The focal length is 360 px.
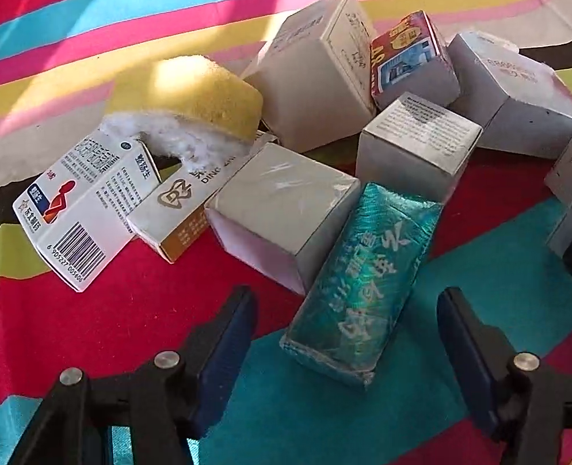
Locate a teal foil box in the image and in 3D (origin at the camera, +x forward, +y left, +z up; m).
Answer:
(366,277), at (0.111, -0.025, -0.014)

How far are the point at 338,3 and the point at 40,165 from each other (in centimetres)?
21.7

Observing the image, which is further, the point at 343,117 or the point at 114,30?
the point at 114,30

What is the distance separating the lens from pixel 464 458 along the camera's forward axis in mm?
97

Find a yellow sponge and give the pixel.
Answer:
(193, 99)

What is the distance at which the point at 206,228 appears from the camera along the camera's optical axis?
0.535 ft

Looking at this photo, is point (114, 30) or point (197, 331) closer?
point (197, 331)

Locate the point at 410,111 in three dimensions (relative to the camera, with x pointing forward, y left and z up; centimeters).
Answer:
(13.8, -5.2, 5.2)

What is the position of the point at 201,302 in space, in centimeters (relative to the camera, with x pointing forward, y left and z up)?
(14.5, 3.6, -2.9)

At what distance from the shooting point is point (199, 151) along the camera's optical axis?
0.16 metres

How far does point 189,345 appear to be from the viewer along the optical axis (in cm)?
9.1

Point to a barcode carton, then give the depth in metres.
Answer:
(77, 208), 0.128 metres

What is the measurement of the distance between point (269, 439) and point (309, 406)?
20 mm

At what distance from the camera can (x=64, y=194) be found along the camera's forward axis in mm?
130

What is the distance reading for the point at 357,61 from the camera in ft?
0.52

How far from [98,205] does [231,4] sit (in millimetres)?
252

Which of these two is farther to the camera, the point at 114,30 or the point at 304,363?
the point at 114,30

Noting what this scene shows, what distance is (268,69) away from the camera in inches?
5.99

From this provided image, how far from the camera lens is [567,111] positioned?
136 mm
